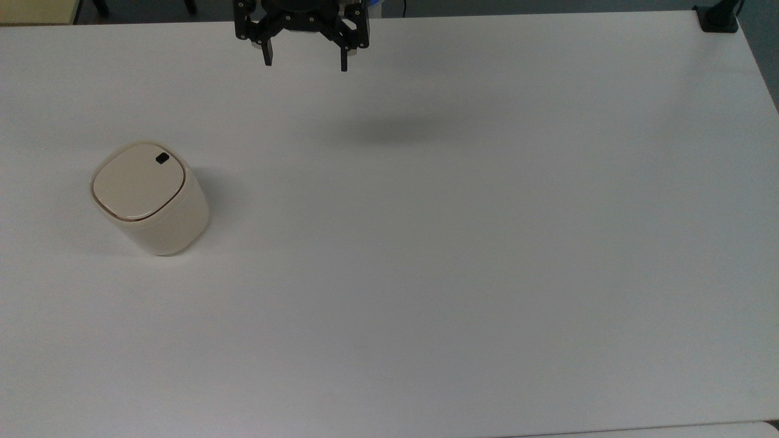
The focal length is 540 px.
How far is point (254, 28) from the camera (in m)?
0.621
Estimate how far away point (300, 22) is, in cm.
59.8
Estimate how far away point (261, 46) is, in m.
0.640
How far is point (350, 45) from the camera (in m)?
0.627
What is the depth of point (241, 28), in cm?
60.7
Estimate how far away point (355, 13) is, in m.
0.581
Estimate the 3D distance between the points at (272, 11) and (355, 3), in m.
0.089
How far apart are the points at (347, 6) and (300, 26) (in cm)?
6.0
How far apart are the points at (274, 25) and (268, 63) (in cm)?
7.0
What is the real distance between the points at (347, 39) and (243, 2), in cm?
12.0
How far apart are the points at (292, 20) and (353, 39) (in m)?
0.075
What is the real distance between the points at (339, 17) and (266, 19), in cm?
8.2
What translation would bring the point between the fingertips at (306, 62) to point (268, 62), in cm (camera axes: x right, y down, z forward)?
-4.4, 0.4, -1.2
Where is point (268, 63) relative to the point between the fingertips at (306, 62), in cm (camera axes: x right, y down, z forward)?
-4.4, 0.5, -1.2
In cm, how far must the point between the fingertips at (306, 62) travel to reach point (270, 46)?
4.6
